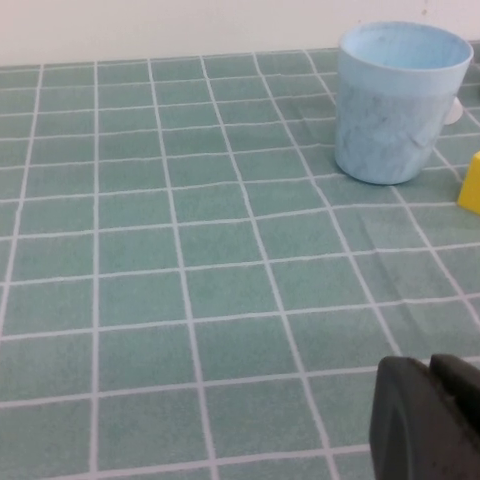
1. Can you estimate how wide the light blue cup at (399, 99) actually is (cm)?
About 7.1 centimeters across.
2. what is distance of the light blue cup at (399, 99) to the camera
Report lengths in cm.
Approximately 35.7 centimeters.
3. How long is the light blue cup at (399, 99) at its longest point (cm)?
Looks like 10.6 centimeters.
